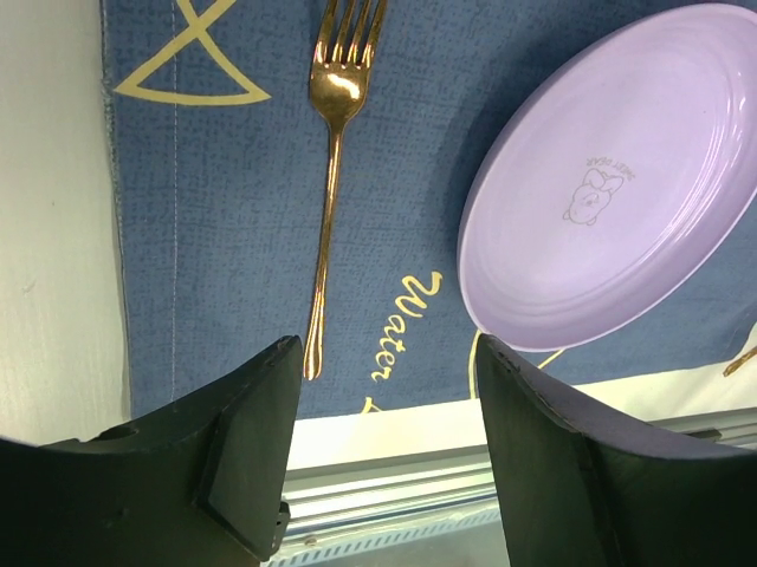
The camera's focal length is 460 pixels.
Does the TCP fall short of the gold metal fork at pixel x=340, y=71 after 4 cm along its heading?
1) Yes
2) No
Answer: 1
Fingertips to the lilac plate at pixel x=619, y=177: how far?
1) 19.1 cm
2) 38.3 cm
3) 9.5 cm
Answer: 1
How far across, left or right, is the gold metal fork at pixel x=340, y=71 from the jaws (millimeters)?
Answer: left 19 mm
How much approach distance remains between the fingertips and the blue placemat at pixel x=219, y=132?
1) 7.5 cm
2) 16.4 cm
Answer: 1
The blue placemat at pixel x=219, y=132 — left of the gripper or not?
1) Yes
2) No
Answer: 1
